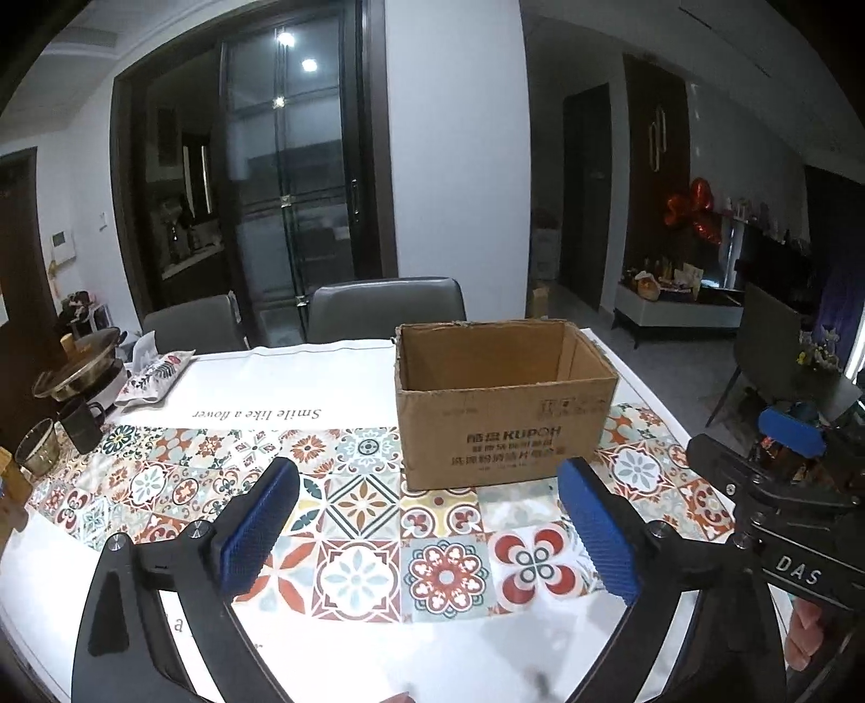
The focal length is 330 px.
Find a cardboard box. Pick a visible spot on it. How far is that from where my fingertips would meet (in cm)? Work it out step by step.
Where the fingertips would meet: at (427, 454), depth ≈ 13.1 cm
Cardboard box: at (505, 432), depth ≈ 33.3 cm
Ahead = object depth − fingertip depth = 33.3 − 13.1 = 20.2 cm
Right of the fingertips ≈ 8.0 cm
Down from the fingertips ≈ 3.2 cm
Distance = √(ahead² + right² + down²) = √(20.2² + 8.0² + 3.2²) = 22.0 cm
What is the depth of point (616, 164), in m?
1.96
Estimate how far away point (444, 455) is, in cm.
34.7
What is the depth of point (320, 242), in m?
1.44
